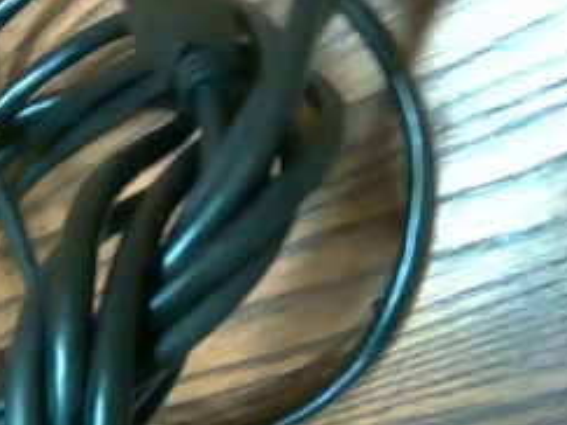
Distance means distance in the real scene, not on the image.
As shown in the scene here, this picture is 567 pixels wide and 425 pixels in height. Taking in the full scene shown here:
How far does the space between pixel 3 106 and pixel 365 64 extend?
8.1cm

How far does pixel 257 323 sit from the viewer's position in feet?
0.516

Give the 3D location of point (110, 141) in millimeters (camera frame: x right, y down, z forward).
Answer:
(-39, -16, 169)

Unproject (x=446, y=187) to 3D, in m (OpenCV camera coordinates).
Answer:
(0.029, -0.004, 0.143)

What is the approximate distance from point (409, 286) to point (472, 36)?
4.6cm

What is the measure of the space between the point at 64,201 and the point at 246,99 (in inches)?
3.10

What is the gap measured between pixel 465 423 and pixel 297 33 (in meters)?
0.077

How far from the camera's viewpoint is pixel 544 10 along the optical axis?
0.136 m

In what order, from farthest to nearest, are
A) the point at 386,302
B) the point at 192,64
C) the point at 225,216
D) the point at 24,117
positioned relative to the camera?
the point at 24,117
the point at 386,302
the point at 192,64
the point at 225,216

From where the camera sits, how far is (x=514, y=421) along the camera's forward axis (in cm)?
13.8

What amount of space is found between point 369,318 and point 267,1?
6.7 cm

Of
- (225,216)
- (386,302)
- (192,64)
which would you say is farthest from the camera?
(386,302)

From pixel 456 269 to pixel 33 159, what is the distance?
97 mm

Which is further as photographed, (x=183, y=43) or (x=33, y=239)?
(x=33, y=239)

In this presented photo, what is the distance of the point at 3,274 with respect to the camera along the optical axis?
186 millimetres

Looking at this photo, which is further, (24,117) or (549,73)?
(24,117)

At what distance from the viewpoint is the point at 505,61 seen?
5.46 inches

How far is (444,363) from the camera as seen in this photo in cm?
14.2

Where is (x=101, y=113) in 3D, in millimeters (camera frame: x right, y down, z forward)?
(-39, -21, 161)

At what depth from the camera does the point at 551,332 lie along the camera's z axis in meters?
0.135

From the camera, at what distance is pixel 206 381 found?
0.533ft

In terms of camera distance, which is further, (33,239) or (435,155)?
(33,239)

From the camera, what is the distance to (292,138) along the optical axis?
0.110 meters
